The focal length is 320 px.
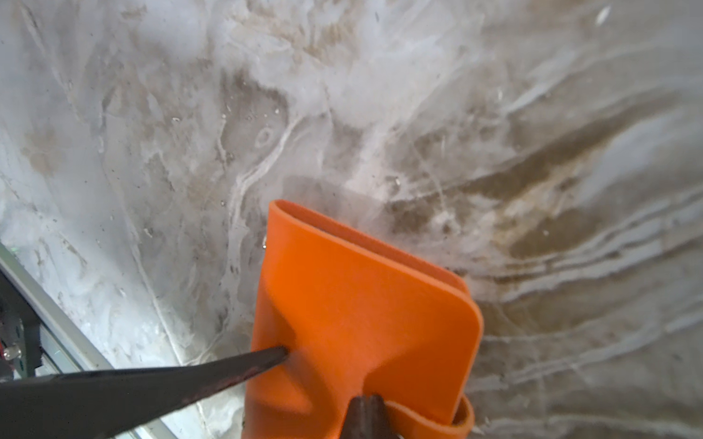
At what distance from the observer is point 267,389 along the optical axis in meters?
0.116

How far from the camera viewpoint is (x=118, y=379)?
0.078 meters

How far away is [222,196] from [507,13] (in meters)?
0.113

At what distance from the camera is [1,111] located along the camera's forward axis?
0.233 metres

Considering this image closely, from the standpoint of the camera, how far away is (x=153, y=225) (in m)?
0.162

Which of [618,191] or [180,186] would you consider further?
[180,186]

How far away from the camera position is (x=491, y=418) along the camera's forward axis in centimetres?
8.9

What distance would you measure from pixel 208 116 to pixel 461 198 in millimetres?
102

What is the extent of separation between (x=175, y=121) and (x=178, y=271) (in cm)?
6.5

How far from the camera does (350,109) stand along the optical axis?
0.098 meters

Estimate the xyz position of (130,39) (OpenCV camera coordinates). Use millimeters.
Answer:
(-96, -73, 147)

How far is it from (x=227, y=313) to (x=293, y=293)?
0.058 meters

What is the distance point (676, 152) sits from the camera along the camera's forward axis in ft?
0.201

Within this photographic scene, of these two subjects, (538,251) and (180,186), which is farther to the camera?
(180,186)

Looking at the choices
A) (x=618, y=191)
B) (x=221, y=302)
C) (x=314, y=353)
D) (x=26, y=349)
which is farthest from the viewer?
(x=26, y=349)

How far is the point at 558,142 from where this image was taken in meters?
0.071

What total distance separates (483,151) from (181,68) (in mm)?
121

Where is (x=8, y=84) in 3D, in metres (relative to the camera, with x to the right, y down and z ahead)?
(-0.220, -0.081, 0.220)

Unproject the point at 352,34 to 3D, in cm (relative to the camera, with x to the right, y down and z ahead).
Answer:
(0.1, -5.0, 9.4)

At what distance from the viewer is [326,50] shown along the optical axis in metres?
0.099

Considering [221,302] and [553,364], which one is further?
[221,302]

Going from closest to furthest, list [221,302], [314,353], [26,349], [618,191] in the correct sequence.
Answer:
[618,191]
[314,353]
[221,302]
[26,349]
